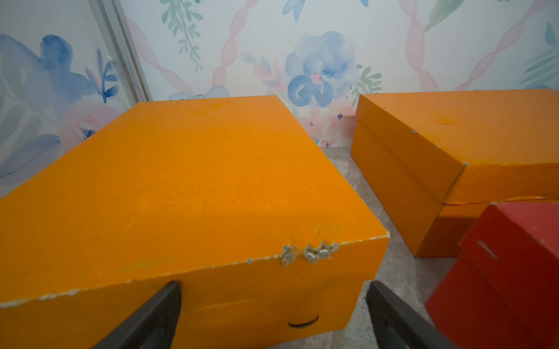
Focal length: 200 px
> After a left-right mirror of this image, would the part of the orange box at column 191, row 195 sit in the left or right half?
Right
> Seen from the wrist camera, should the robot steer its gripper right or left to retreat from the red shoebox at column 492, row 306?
Left
